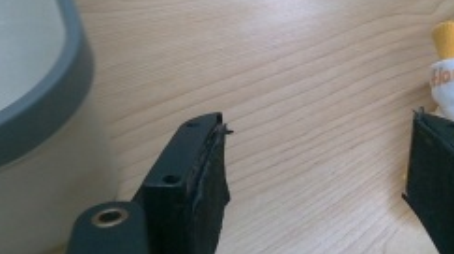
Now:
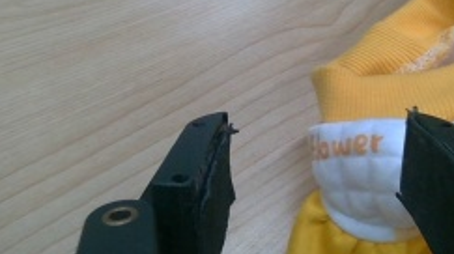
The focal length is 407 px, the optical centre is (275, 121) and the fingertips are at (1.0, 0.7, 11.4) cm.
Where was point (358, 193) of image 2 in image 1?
out of view
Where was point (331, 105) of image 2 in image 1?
[450, 48]
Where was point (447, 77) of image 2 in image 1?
out of view
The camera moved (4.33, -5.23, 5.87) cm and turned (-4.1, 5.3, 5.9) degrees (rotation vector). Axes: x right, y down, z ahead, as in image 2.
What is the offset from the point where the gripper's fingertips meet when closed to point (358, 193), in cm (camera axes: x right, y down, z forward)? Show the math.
Same point in image 1: out of view, so can't triangulate
Depth by eye ≈ 13.0 cm
Right of the camera = (x - centre x) · depth / focal length = (358 - 275) · 13.0 / 407 = 2.7 cm
Down from the camera = (y - centre y) · depth / focal length = (193 - 121) · 13.0 / 407 = 2.3 cm
From the fingertips = (right, down, depth) - fingertips = (2.7, 2.3, 13.0) - (1.0, 0.7, 11.4) = (1.7, 1.6, 1.6) cm
Between the fingers? no
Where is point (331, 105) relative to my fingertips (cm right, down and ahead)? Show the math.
Same point in image 1: (450, 48)
Lens distortion: small
With the camera's turn undone = (450, 48) rotated by (4.1, -5.3, -5.9) degrees = (400, 5)
Shift in y = 5 - 105 = -100 px
Pixels from centre = 5 - 121 = -116 px
Depth = (focal length · move down - pixels from centre · move ahead) / shift = (407 · (-5.23) - (-116) · 5.87) / (-100) = (-2128.61 - (-680.92)) / (-100) = -1447.69 / (-100) = 14.5 cm
Right of the camera = (x - centre x) · depth / focal length = (331 - 275) · 14.5 / 407 = 2.0 cm
Down from the camera = (y - centre y) · depth / focal length = (105 - 121) · 14.5 / 407 = -0.6 cm
From the fingertips = (right, down, depth) - fingertips = (2.0, -0.6, 14.5) - (1.0, 0.7, 11.4) = (1.0, -1.3, 3.1) cm
Between the fingers? no
